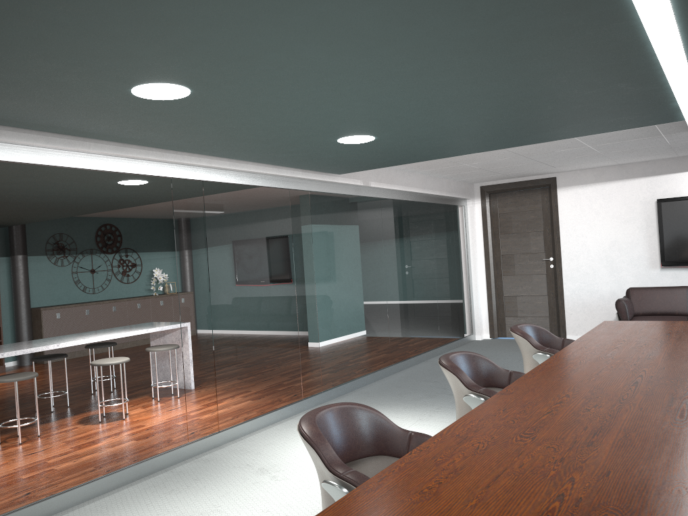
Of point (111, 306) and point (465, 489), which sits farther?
point (111, 306)

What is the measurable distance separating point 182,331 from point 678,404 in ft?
9.84

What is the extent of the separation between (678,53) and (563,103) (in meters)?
0.83

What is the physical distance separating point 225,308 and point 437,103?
2189mm

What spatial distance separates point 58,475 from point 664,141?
586 centimetres

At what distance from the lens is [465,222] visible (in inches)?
328

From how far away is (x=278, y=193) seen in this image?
4955mm

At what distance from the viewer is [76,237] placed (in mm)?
9773

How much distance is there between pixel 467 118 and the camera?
3491mm

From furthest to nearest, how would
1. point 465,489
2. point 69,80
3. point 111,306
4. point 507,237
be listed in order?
point 111,306, point 507,237, point 69,80, point 465,489

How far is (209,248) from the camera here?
14.0ft

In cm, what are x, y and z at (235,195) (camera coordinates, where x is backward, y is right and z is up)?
(-452, -82, 47)

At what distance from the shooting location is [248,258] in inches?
181

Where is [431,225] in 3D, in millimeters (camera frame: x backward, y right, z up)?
(-7411, 1082, 401)

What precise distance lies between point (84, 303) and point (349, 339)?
18.2 feet

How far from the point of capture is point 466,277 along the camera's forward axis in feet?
27.2

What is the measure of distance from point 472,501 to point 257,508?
6.74 feet

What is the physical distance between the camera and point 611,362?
2764mm

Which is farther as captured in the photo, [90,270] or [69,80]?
[90,270]

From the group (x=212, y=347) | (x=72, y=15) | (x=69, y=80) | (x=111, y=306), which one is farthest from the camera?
(x=111, y=306)

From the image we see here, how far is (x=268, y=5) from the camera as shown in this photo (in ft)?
5.86

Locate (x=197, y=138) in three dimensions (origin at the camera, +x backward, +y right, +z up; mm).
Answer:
(-3584, -879, 711)

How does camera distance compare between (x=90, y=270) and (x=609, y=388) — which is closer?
(x=609, y=388)
